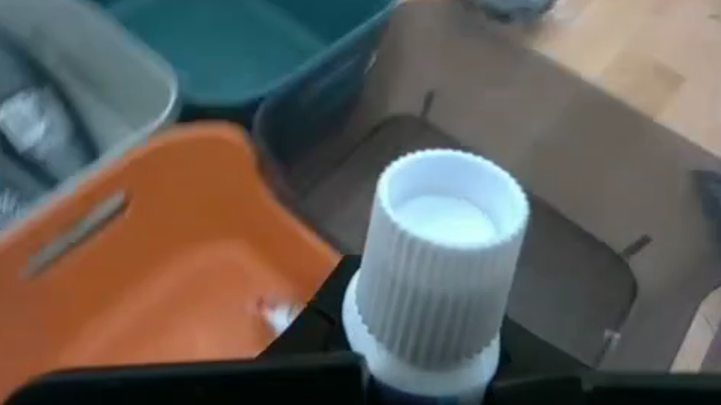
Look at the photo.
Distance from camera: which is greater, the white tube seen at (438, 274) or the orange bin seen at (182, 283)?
orange bin
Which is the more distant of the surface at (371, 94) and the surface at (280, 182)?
surface at (371, 94)
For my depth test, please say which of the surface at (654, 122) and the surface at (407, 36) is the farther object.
surface at (407, 36)
